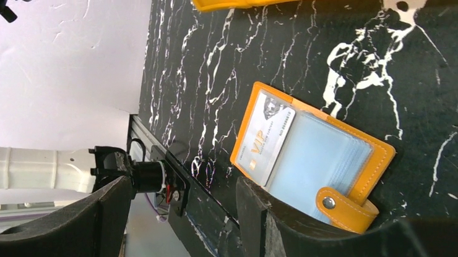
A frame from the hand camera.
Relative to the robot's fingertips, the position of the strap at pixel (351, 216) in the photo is lower.
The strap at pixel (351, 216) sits 18.7 centimetres from the camera.
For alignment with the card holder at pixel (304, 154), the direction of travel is right.
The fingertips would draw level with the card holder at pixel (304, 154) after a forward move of 6.3 centimetres.
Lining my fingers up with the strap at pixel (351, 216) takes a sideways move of 11.7 centimetres right.
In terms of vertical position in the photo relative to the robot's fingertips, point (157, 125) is further up.
